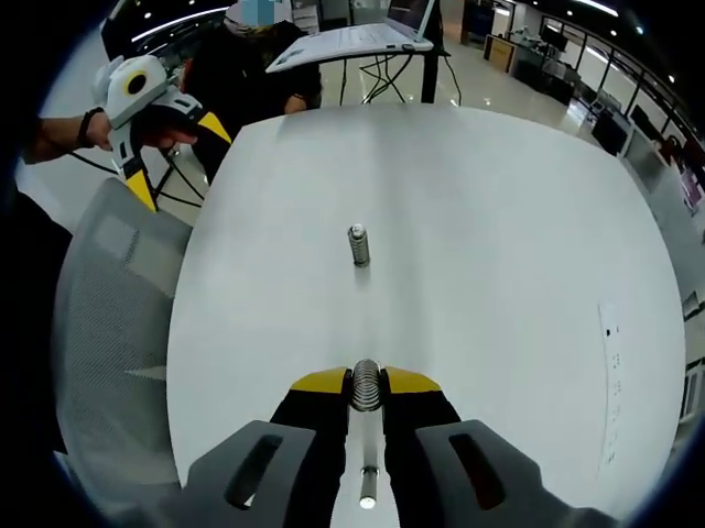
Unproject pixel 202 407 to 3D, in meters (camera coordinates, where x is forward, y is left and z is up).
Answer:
(0.175, 0.173, -0.151)

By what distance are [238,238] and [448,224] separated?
10.00 inches

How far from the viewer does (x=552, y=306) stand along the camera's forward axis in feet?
0.653

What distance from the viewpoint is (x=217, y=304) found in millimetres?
225

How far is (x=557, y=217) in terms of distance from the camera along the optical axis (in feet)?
0.822

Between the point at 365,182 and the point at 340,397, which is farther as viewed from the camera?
the point at 365,182

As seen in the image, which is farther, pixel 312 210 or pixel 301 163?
pixel 301 163

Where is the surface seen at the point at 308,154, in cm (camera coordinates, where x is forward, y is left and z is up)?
(32.0, 8.1, 17.5)

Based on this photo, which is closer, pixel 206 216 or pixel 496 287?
pixel 496 287

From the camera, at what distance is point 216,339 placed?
0.683 ft

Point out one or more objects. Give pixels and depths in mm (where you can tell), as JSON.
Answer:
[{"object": "spring", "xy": [366, 380], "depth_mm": 109}, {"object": "pin", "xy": [370, 481]}]

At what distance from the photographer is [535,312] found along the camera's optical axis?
0.652 ft

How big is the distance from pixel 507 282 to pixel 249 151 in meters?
0.442

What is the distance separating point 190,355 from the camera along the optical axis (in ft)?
0.656

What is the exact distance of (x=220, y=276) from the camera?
24.0 cm

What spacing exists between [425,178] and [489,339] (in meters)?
0.211

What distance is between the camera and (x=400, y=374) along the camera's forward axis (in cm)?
10.1

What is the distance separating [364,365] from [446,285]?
0.134 meters
